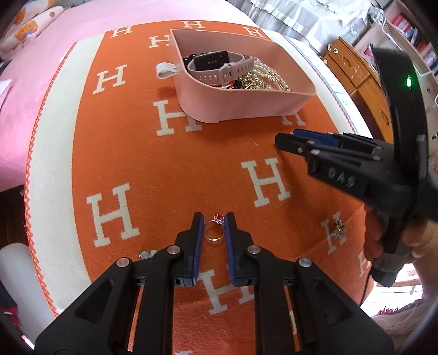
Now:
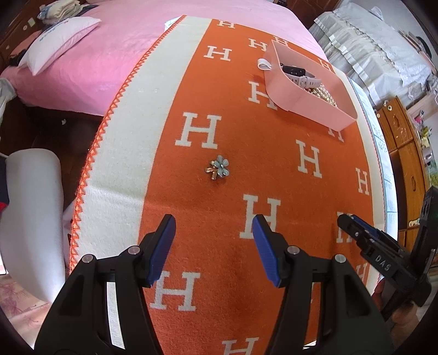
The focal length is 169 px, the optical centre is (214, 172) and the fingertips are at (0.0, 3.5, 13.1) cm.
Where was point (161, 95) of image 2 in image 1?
[60, 181]
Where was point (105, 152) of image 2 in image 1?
[48, 273]
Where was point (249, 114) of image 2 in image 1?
[165, 159]
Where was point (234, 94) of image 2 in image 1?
[137, 135]
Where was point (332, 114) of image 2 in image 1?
[281, 100]
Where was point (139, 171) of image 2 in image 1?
[83, 287]
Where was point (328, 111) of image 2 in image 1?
[275, 100]
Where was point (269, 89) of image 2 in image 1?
[183, 102]
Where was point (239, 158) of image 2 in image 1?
[171, 234]
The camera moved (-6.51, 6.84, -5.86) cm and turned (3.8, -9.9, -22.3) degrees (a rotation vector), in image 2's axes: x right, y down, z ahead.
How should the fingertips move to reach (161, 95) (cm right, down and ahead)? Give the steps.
Match in image 1: (60, 181)
Lens distortion: too large to triangulate
Depth ~ 21.3 cm
Right of the camera ~ -7.5 cm
Down from the camera ~ -10.9 cm
From the fingertips = (right, down, depth) - fingertips = (-7.5, -10.9, 21.3) - (0.0, 3.5, 13.1) = (-7.5, -14.4, 8.2) cm
Between the fingers? no
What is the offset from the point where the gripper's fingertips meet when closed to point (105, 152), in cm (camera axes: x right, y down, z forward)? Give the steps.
Match in image 1: (48, 273)
Lens distortion: too large to triangulate
Depth ~ 17.3 cm
Right of the camera ~ -13.2 cm
Down from the camera ~ -2.5 cm
From the fingertips = (right, down, depth) - fingertips = (-13.2, -2.5, 17.3) - (0.0, 3.5, 13.1) = (-13.2, -6.0, 4.2) cm
Between the fingers? no
